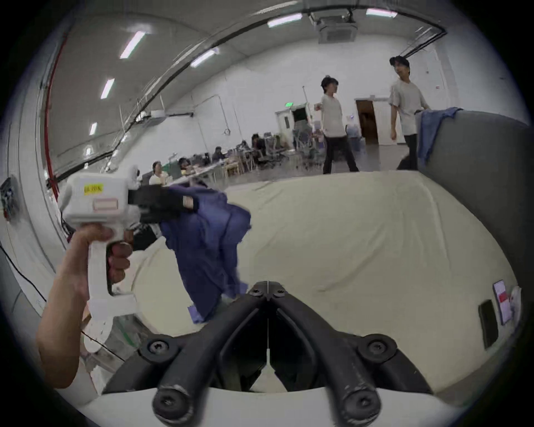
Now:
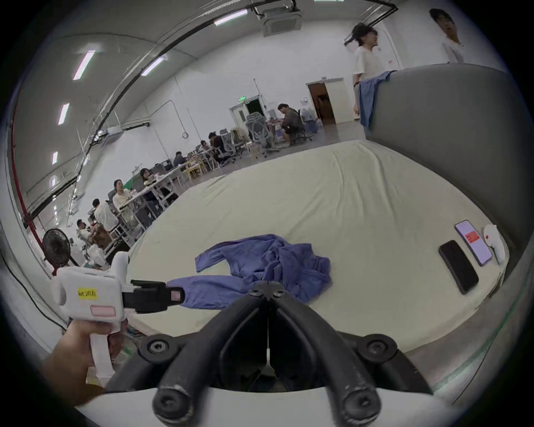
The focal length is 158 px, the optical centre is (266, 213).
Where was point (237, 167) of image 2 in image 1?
[277, 174]
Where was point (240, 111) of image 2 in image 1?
[286, 117]
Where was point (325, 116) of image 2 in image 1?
[368, 136]
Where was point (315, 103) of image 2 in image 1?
[360, 120]
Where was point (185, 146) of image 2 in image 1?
[226, 143]
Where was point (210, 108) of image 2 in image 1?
[255, 109]
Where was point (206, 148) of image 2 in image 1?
[247, 148]
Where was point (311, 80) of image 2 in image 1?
[359, 96]
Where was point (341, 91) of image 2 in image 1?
[387, 112]
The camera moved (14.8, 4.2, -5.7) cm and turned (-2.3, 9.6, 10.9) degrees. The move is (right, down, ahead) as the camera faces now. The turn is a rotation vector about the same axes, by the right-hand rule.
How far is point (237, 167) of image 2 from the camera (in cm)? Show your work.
Same point in image 1: (277, 174)
Lens distortion: small
Without the rotation = (277, 174) rotated by (2.3, -9.6, -10.9) degrees = (242, 168)
Parallax in x = 242 - 237 = 5 px, too small to triangulate
Estimated depth ≈ 411.3 cm
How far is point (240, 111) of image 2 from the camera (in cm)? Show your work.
Same point in image 1: (286, 117)
Lens distortion: too large to triangulate
Estimated depth ≈ 609.9 cm
